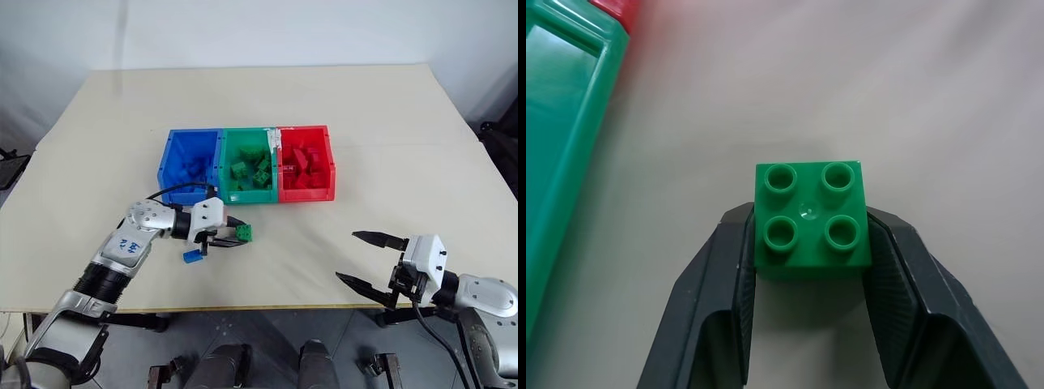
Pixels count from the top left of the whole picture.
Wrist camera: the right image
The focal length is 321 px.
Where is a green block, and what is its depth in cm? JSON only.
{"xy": [809, 219], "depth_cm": 8.3}
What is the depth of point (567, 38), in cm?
10.1
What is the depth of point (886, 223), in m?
0.08
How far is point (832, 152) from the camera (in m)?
0.12
